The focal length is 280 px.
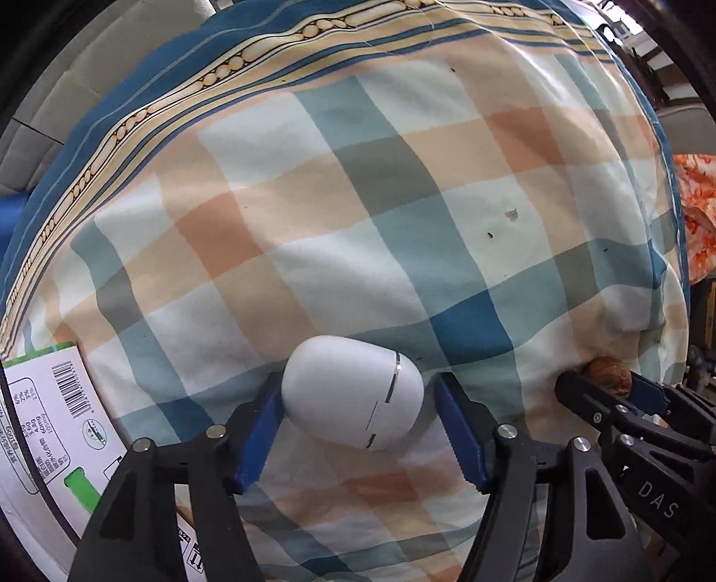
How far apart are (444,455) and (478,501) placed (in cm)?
5.6

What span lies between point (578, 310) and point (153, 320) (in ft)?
0.70

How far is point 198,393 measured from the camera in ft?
0.36

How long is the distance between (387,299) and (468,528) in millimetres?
169

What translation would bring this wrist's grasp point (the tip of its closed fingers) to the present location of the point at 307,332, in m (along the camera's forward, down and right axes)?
(-0.023, -0.023, -0.021)

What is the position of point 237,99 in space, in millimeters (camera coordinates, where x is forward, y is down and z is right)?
(86, -89, -53)

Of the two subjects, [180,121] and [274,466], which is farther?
[274,466]

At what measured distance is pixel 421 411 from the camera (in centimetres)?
11.5

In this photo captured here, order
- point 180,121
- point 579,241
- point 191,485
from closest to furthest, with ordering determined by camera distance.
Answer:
point 191,485 → point 180,121 → point 579,241

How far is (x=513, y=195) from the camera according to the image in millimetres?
103

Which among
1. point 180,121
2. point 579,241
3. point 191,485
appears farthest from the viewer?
point 579,241

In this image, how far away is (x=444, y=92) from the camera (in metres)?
0.09

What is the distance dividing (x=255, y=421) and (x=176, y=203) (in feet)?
0.31

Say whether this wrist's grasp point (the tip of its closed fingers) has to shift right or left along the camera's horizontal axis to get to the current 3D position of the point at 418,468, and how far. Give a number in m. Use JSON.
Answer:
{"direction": "right", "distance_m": 0.030}

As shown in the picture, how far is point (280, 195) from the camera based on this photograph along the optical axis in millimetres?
98

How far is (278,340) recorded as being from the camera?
0.11m

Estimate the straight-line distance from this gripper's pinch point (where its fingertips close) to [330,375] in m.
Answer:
0.04

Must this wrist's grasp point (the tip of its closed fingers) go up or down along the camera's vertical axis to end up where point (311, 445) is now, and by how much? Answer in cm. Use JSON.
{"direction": "down", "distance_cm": 3.1}

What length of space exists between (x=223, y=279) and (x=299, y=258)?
33mm

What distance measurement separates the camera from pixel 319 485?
11.8cm

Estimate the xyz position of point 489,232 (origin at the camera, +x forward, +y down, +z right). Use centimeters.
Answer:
(10.5, -3.1, 5.5)

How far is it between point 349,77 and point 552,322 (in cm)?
14.8

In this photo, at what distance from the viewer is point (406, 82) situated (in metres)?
0.09

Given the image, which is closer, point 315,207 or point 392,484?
point 315,207

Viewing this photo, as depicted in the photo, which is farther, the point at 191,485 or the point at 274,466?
the point at 274,466

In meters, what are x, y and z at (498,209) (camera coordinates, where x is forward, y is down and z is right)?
(0.104, -0.041, 0.060)

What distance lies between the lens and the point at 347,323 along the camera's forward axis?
0.350 ft
